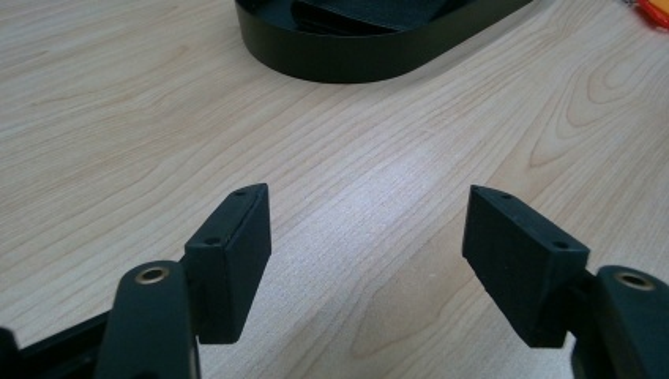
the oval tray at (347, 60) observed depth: 20.3 centimetres
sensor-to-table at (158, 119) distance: 19.4 centimetres
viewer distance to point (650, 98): 20.9 centimetres
